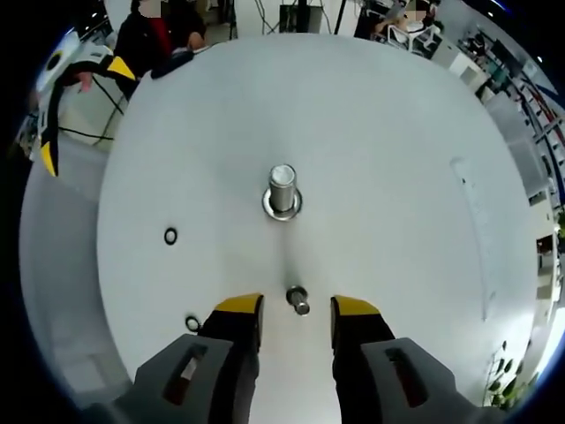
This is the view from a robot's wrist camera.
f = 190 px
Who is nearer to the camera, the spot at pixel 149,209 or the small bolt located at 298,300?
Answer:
The small bolt located at 298,300
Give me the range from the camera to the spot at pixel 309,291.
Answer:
162 mm
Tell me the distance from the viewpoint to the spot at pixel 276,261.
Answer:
169 mm
